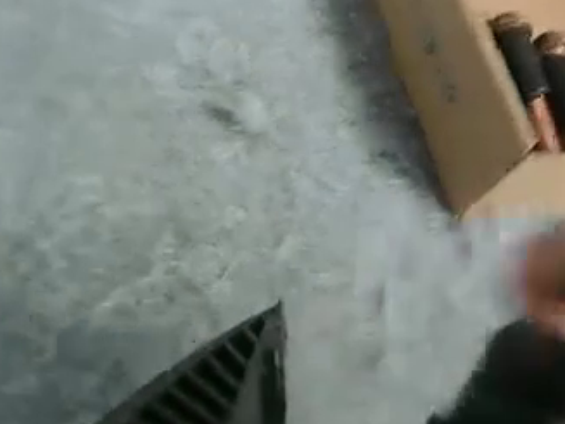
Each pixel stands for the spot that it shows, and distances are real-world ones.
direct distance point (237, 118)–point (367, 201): 4.9cm
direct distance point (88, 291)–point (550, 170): 13.8cm
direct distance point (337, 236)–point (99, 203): 7.1cm
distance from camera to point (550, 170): 23.2cm
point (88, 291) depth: 21.2cm
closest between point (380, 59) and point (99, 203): point (99, 203)
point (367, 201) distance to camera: 24.8cm
